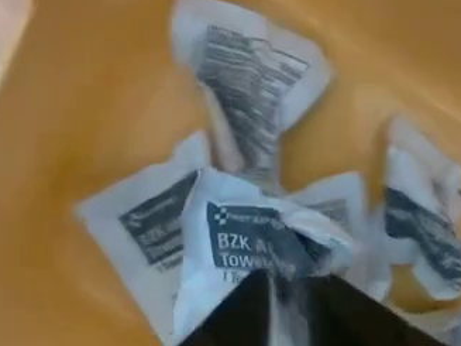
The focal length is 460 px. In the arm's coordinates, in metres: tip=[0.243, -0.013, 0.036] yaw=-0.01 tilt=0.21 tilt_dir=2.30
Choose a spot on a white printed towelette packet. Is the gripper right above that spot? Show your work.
White printed towelette packet: pixel (261, 239)
Where the gripper would land: (290, 259)
Error right in the picture ~ -0.008 m
Error up in the picture ~ 0.005 m
Picture right, in the arm's axes = (cos(yaw), sin(yaw)) = (cos(-0.01), sin(-0.01)) = (1.000, -0.010)
Picture up, in the arm's axes = (-sin(yaw), cos(yaw)) = (0.010, 1.000)
Move = error right * picture right + error up * picture up = -0.008 * (1.000, -0.010) + 0.005 * (0.010, 1.000) = (-0.008, 0.005) m
New position = tip + move = (0.243, -0.013) + (-0.008, 0.005) = (0.235, -0.008) m
Length of the move = sqrt((-0.008)**2 + 0.005**2) = 0.009 m
Lined up (within 0.02 m)? 0.009 < 0.02, so yes
